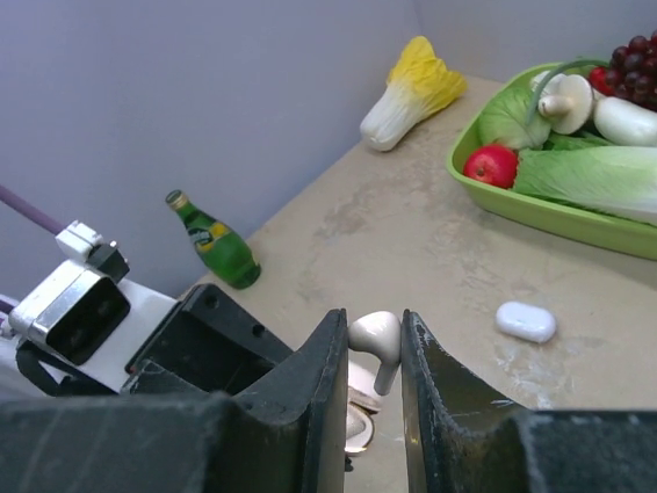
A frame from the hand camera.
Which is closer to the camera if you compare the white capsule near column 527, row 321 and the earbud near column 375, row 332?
That's the earbud.
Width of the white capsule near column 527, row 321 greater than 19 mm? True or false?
True.
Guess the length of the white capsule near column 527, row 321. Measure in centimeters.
6.6 cm.
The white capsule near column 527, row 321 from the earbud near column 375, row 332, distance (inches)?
It comes to 15.8 in.
